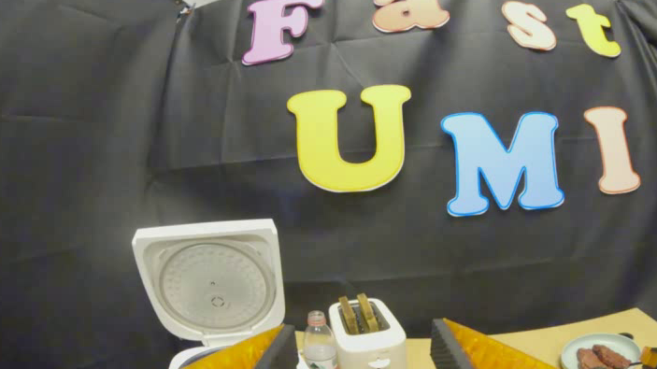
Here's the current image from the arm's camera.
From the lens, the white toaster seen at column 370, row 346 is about 0.471 m away.
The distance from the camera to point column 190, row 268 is 0.459 m.
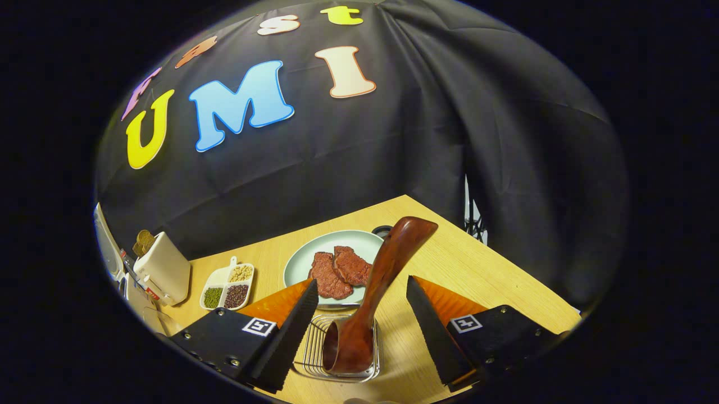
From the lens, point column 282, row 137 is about 0.468 m away.
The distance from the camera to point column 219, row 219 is 0.464 m.
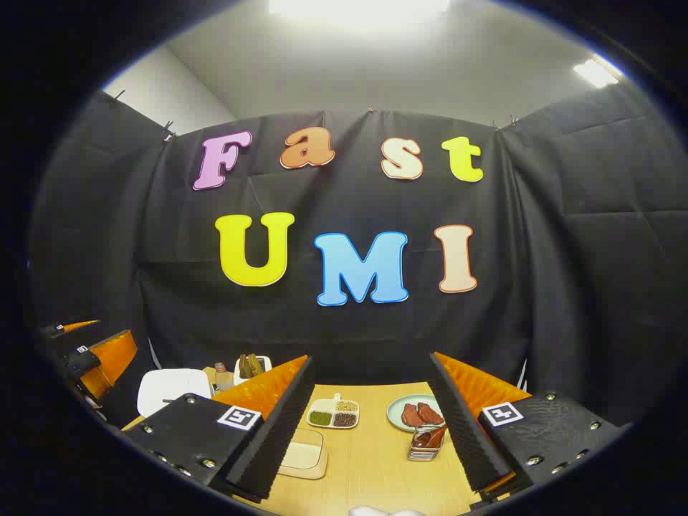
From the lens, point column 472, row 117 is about 0.956 m away.
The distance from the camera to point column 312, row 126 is 0.888 m.
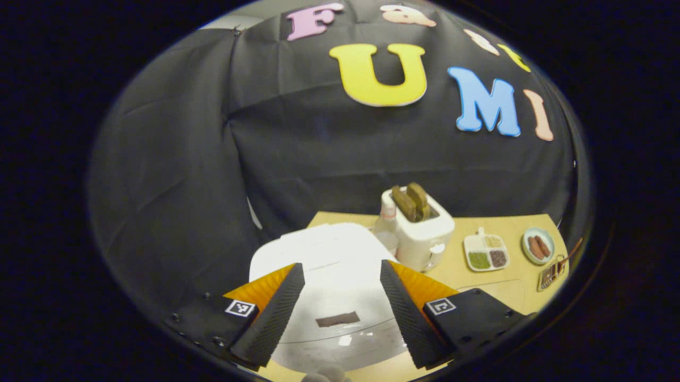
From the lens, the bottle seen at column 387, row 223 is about 0.367 m away.
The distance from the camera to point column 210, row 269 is 0.522 m.
